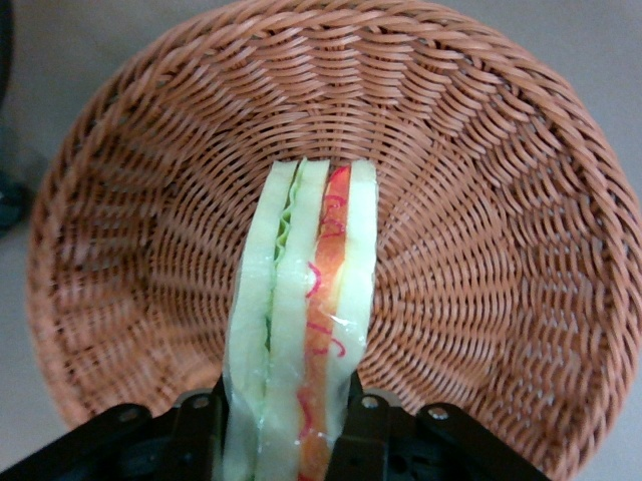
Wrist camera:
- What's the camera's distance to the sandwich near 305,322?
1) 266mm
2) 128mm
3) 61mm
4) 553mm
- 2
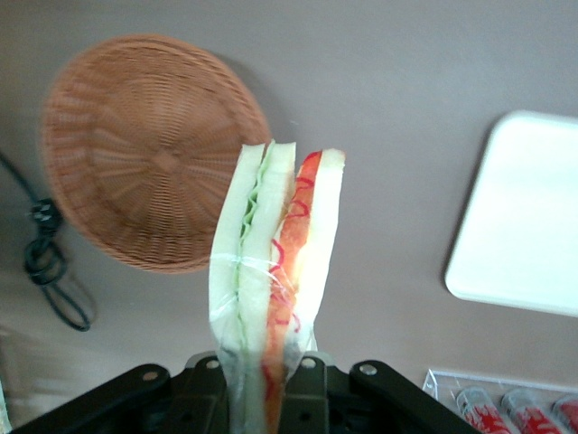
- What's the camera's distance to the spot at 516,193?
1) 466mm
2) 305mm
3) 200mm
4) 713mm
- 1
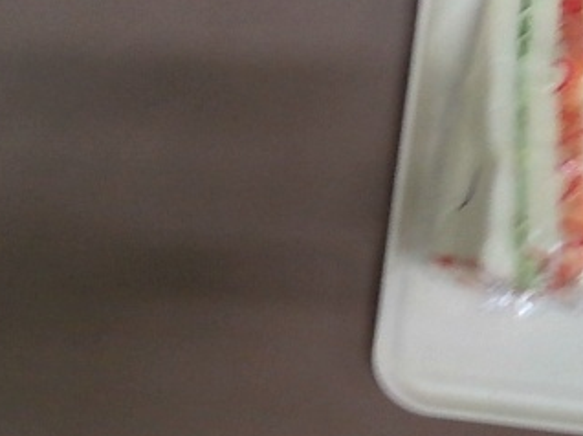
- What's the camera's distance to the sandwich near 541,129?
1) 391mm
2) 271mm
3) 188mm
- 2
